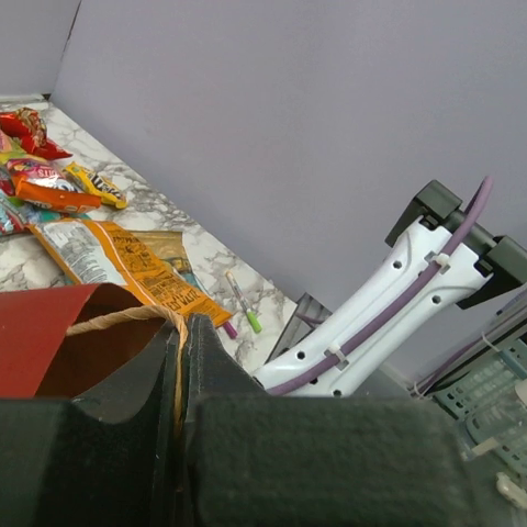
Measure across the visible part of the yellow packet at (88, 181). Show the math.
Physical span ≈ 12.7 cm
Endpoints: (65, 167), (125, 204)
Span in the image = sqrt((125 - 65)^2 + (204 - 167)^2) = 70 px
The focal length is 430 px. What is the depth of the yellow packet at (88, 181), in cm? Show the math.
Depth = focal length * physical span / span in the image = 430 * 12.7 / 70 = 78.0 cm
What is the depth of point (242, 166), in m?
0.866
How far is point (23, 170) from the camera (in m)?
0.608
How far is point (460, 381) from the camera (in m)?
0.827
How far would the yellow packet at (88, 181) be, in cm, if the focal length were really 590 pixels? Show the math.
Depth = focal length * physical span / span in the image = 590 * 12.7 / 70 = 107.0 cm
